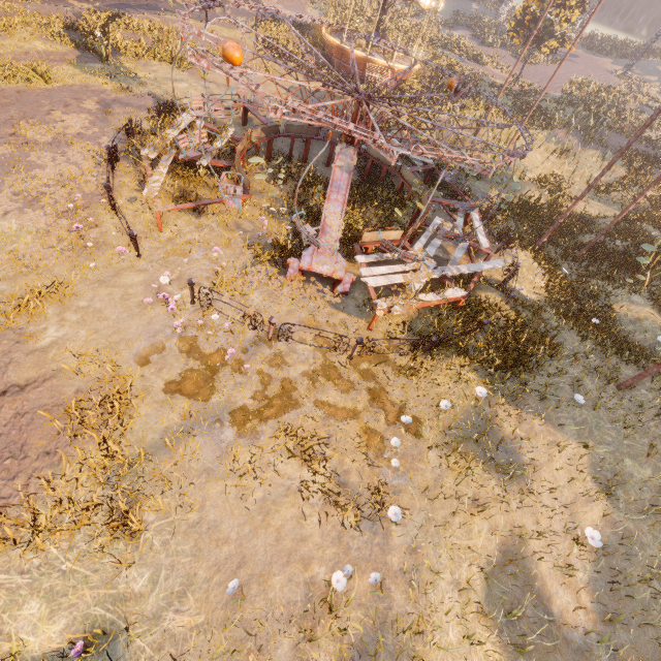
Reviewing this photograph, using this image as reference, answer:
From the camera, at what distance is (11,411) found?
222 inches

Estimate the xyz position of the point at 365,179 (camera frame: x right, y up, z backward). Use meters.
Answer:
(1.53, 6.70, -14.62)

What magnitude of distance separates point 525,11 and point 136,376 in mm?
40689

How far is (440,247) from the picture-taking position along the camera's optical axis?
1326 cm

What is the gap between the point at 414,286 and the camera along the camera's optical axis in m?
8.77

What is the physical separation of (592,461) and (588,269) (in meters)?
9.77

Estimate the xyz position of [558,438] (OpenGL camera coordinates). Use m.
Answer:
(5.26, -2.49, -7.64)

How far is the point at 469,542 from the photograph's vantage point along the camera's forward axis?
19.3 ft

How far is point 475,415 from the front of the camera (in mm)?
7641

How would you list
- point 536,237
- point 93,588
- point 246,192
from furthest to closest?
point 536,237
point 246,192
point 93,588

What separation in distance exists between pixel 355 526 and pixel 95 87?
703 inches

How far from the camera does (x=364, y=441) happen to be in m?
6.77

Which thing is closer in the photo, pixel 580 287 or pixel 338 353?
pixel 338 353

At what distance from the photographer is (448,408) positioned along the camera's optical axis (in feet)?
23.6

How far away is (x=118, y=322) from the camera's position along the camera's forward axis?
22.8 feet

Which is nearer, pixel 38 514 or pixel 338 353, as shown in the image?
pixel 38 514

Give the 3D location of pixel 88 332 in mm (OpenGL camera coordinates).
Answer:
(-4875, -31, -6652)

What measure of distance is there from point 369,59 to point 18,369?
27224 millimetres

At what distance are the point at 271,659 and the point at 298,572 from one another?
1057 millimetres

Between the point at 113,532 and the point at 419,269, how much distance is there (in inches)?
355

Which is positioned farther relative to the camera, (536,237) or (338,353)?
(536,237)

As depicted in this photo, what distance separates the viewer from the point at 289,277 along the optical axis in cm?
897

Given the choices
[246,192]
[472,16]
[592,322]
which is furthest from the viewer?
[472,16]
